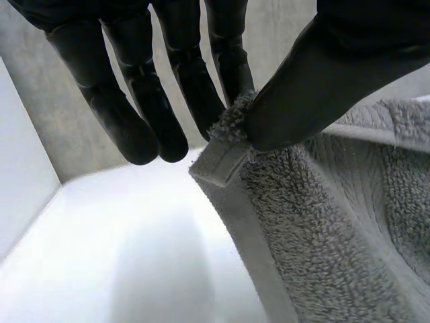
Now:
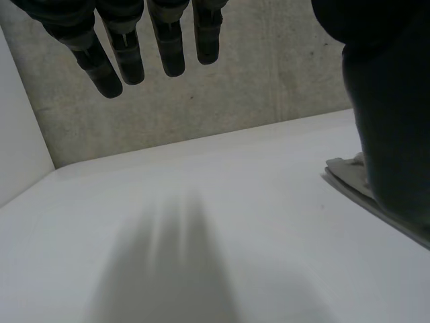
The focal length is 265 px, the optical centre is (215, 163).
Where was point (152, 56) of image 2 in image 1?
[157, 66]
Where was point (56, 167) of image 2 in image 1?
[61, 181]
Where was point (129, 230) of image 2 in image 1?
[168, 284]
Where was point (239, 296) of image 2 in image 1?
out of view
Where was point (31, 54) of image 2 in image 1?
[28, 67]
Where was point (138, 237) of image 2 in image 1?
[180, 294]
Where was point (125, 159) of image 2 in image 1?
[134, 175]
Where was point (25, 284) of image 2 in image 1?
out of view
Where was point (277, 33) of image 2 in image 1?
[285, 40]
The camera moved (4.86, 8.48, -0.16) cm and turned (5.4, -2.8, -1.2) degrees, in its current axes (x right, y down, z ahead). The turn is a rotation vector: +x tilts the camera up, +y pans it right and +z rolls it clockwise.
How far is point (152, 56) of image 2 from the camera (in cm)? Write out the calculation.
Same point in image 1: (157, 66)
Lens distortion: small
Corrected for the turn = (157, 66) rotated by (-5.4, 2.8, 1.2) degrees = (174, 93)
Disparity in y = 93 - 56 = 37 px
Pixels from centre = 93 - 163 = -70 px
Depth = (focal length * move down - pixels from centre * move ahead) / disparity = (265 * 8.48 - (-70) * (-0.16)) / 37 = (2247.2 - 11.2) / 37 = 2236 / 37 = 60.4 cm
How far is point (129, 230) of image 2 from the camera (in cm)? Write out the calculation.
Same point in image 1: (168, 284)
Lens distortion: small
Corrected for the turn = (168, 284) rotated by (-5.4, 2.8, 1.2) degrees = (176, 314)
Disparity in y = 314 - 230 = 84 px
Pixels from centre = 314 - 163 = 151 px
Depth = (focal length * move down - pixels from centre * move ahead) / disparity = (265 * 8.48 - 151 * (-0.16)) / 84 = (2247.2 - (-24.16)) / 84 = 2271.36 / 84 = 27.0 cm
